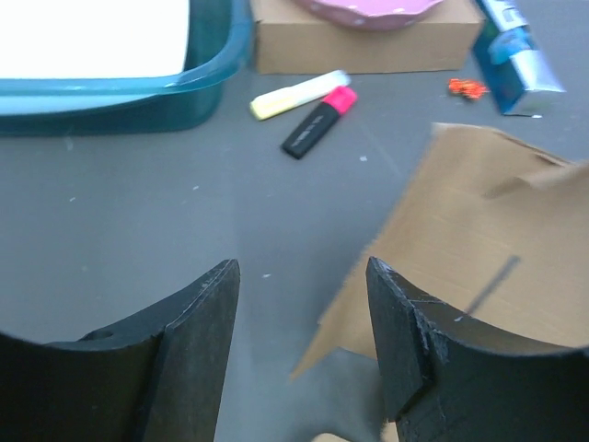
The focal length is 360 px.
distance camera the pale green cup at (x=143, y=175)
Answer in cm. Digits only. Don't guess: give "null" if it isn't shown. null
